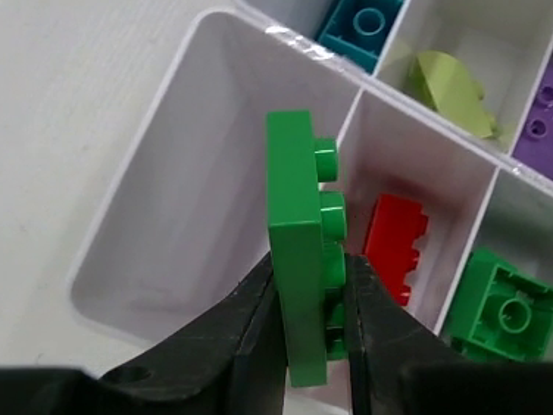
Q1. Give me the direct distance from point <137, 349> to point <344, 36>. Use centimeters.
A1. roughly 17.7 cm

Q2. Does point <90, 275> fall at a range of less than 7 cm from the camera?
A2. no

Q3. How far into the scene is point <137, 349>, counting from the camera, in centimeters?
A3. The depth is 28.4 cm.

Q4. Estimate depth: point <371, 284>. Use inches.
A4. It's about 4.6 in away.

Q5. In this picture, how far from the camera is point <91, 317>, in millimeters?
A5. That's 157 mm.

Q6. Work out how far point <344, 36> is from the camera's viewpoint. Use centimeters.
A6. About 26.0 cm from the camera.

